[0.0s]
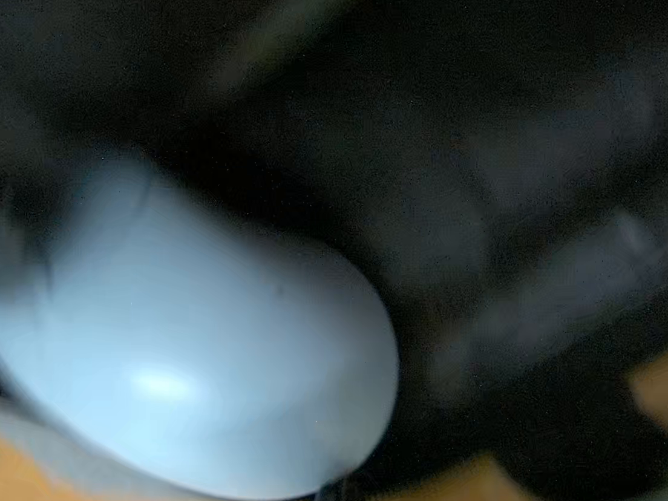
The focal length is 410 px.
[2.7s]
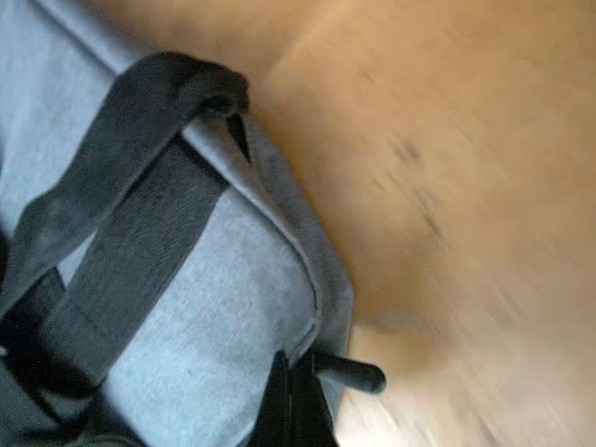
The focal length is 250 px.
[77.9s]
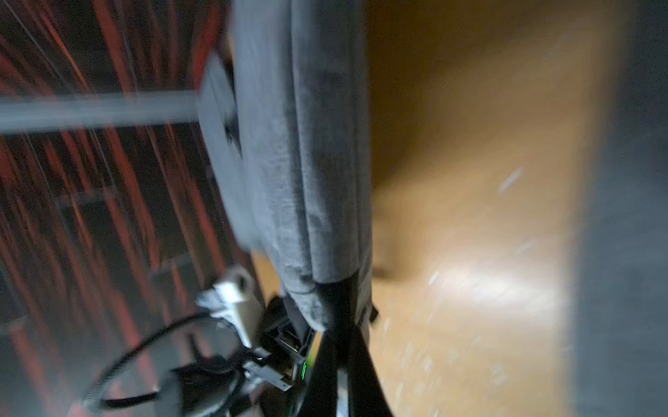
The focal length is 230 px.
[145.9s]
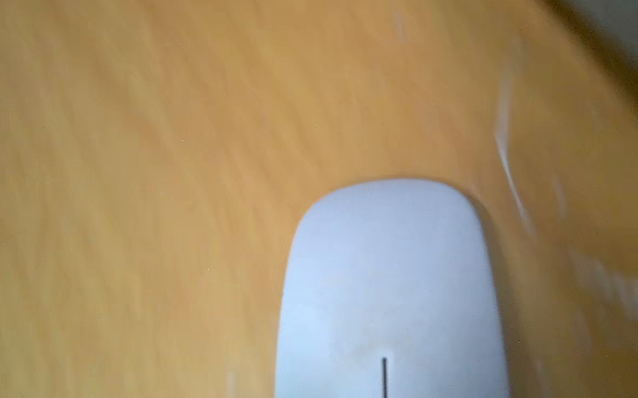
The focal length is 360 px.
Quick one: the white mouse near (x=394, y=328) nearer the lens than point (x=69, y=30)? Yes.
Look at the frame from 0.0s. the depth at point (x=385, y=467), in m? 0.111 m.
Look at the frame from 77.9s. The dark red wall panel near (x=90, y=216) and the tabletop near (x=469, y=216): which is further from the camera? The dark red wall panel.
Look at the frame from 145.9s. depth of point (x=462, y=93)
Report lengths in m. 0.128 m.
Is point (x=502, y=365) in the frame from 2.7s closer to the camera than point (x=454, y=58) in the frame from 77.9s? Yes.
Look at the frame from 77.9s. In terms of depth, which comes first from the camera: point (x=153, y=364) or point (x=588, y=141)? Point (x=588, y=141).
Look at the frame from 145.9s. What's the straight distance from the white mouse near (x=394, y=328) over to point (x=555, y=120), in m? 0.088 m.
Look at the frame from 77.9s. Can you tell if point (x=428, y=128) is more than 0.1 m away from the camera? Yes.
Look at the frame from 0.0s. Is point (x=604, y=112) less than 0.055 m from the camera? No.
